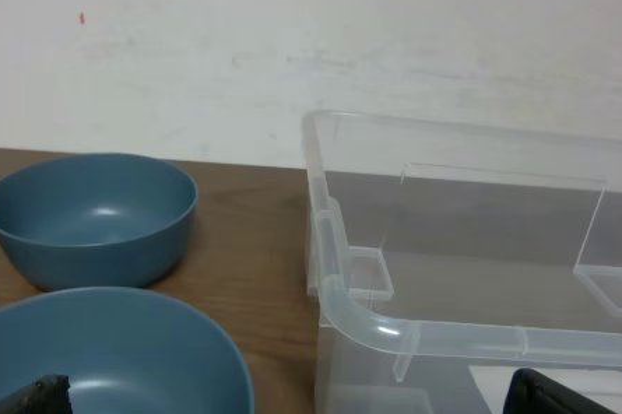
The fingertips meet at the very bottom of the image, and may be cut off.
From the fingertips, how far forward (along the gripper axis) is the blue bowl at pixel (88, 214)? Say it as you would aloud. thirty-three centimetres
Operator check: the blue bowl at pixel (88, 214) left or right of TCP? left
